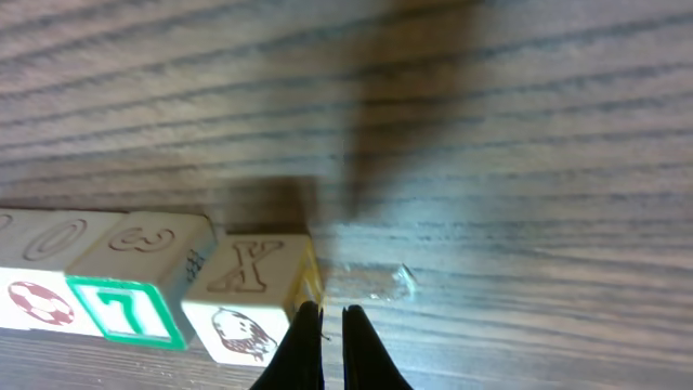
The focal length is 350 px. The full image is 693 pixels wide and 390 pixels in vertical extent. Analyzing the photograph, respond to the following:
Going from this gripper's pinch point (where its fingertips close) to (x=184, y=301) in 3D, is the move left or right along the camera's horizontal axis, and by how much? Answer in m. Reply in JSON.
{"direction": "left", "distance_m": 0.043}

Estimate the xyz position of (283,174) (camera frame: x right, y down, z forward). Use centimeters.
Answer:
(-1.7, -0.5, 10.2)

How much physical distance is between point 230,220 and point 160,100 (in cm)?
4.2

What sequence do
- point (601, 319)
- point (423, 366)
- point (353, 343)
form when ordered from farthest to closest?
point (423, 366)
point (601, 319)
point (353, 343)

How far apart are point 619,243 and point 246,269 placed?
0.349ft

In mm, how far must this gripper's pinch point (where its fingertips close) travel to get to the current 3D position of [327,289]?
33

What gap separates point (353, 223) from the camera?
0.109m

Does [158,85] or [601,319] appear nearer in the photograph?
[158,85]

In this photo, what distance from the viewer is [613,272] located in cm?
10.4

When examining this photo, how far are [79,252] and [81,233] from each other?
1.1cm

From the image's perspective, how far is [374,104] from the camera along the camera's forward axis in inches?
3.41

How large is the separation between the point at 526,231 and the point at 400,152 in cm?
4.4

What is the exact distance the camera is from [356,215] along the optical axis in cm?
10.7

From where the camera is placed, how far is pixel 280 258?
0.347 ft

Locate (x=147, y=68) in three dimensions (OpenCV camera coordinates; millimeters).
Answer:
(-51, -32, 90)

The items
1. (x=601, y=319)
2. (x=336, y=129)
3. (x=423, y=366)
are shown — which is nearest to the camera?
(x=336, y=129)

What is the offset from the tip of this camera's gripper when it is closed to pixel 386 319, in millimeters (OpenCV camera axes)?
(16, 12, 37)

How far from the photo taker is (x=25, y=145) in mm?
111

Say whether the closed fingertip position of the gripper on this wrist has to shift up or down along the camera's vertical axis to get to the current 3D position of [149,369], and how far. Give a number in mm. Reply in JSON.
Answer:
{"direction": "down", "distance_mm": 59}

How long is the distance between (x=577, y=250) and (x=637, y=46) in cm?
5.6

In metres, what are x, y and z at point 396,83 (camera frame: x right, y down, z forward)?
(0.013, -0.026, 0.083)

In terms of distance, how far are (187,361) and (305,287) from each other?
10.8 centimetres

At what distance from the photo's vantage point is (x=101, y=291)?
0.097 meters

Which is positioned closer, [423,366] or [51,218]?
[51,218]

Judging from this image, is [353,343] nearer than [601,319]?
Yes

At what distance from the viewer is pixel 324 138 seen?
9.4cm

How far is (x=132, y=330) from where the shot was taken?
0.347 ft
